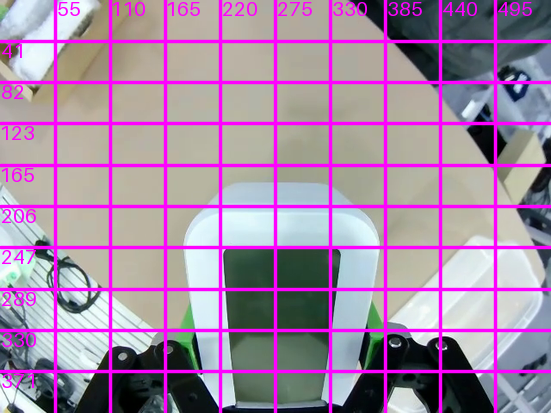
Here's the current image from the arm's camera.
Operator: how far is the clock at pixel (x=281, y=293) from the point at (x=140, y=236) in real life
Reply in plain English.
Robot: Straight-line distance, the point at (x=140, y=236) to the clock at pixel (x=281, y=293): 40.4 cm.
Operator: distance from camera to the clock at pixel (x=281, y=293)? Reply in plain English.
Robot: The image puts the clock at pixel (x=281, y=293) at a depth of 10.3 cm.
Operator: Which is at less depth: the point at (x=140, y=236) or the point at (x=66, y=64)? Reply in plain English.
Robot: Comparing how far the point at (x=140, y=236) and the point at (x=66, y=64) are from the camera, the nearer is the point at (x=66, y=64).
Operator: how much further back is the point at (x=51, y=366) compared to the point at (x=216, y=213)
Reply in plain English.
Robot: Taking the point at (x=216, y=213) as the reference, the point at (x=51, y=366) is farther away by 55.7 cm.
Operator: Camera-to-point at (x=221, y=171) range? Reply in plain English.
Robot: Looking through the camera, the point at (x=221, y=171) is about 43.1 cm away.
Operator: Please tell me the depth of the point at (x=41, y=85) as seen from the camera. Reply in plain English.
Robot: In camera coordinates, the point at (x=41, y=85) has a depth of 30.9 cm.
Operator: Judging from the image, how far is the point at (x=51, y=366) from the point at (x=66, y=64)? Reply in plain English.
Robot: Between the point at (x=51, y=366) and the point at (x=66, y=64), the distance is 80.0 cm.
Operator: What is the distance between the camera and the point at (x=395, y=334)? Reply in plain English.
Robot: The range from the camera to the point at (x=395, y=334) is 10.2 cm.
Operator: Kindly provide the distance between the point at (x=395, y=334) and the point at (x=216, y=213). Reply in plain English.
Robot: A string stretched from the point at (x=395, y=334) to the point at (x=216, y=213) would measure 7.6 cm.
